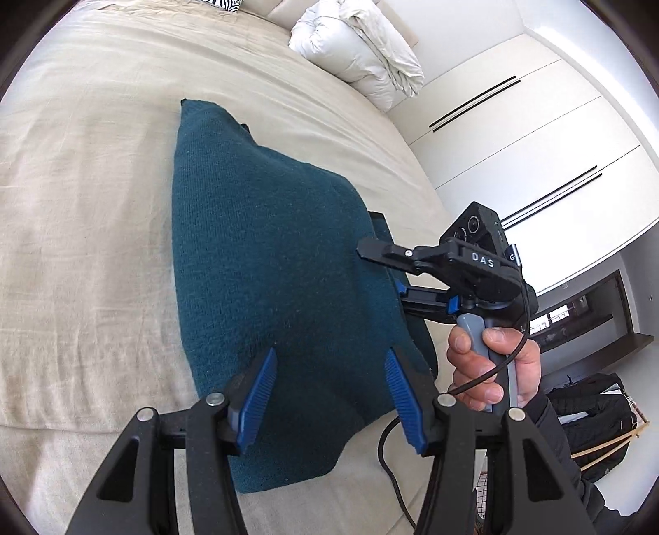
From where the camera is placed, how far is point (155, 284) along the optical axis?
13.2cm

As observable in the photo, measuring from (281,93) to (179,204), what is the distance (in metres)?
0.424

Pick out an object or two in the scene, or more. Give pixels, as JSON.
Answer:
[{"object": "teal knit garment", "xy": [264, 264]}, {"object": "white duvet", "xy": [358, 45]}, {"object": "beige bed", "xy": [82, 206]}]

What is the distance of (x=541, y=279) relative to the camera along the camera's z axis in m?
1.294

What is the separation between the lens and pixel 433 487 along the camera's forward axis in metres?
0.041

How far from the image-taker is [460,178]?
1.717 metres

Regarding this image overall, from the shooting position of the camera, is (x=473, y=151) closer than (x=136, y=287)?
No

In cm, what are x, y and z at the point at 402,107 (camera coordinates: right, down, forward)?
(73.1, -179.1, 200.7)

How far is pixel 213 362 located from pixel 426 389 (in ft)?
0.308

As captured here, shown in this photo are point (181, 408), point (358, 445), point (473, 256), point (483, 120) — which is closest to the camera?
point (181, 408)

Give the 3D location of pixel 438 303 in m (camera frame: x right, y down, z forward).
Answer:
(0.101, 0.017, 0.219)

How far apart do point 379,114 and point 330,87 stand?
0.504m

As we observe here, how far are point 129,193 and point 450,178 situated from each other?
7.092ft

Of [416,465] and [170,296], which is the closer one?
[170,296]

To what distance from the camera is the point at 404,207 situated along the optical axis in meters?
0.566

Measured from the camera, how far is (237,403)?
2.78 inches

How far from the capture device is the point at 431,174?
1897 millimetres

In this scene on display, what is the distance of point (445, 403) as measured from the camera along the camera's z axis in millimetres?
69
